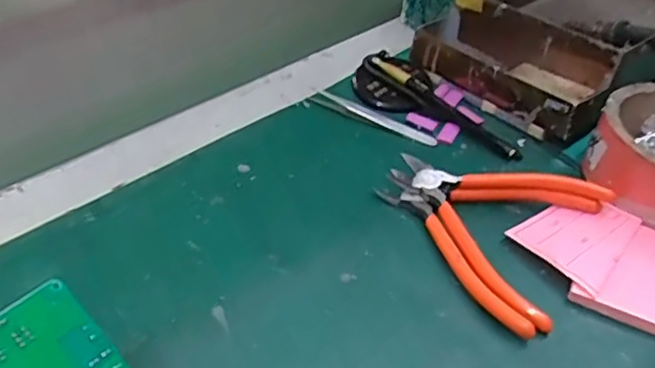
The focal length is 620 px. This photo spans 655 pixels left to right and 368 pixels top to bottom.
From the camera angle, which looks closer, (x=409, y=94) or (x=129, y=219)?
(x=129, y=219)

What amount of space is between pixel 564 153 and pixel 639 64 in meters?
0.104

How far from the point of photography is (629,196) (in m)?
0.432

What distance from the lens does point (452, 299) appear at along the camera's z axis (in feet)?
1.247

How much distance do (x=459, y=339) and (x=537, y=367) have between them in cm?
4.5

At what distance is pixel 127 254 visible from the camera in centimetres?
38.7

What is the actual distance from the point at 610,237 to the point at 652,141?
130 millimetres

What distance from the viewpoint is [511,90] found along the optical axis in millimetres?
493

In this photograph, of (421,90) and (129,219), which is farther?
(421,90)

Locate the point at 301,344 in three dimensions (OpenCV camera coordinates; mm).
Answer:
(-15, 90, 349)

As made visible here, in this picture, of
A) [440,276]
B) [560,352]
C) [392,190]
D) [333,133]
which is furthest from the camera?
[333,133]

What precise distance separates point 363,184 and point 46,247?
0.697 feet

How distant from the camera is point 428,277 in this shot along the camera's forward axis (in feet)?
1.286

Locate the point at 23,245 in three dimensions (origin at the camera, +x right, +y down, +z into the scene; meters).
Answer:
(-0.188, 0.038, 0.386)

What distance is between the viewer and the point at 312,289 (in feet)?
1.234

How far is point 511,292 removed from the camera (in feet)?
1.205

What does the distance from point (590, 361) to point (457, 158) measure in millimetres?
183

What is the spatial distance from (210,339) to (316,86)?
0.251 metres

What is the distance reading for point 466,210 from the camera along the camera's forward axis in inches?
16.88

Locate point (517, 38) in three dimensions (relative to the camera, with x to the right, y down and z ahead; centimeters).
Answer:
(16.4, -12.5, 53.8)

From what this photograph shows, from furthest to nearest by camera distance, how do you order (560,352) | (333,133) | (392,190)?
(333,133), (392,190), (560,352)

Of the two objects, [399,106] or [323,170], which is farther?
[399,106]

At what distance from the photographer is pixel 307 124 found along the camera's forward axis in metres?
0.495
